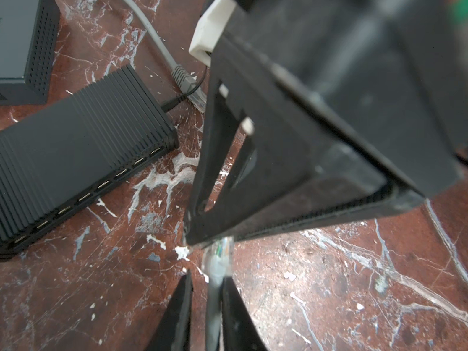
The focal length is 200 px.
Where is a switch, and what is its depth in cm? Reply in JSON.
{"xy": [46, 168], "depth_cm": 12.8}
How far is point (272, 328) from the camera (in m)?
0.14
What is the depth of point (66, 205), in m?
0.13
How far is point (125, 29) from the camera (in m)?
0.20
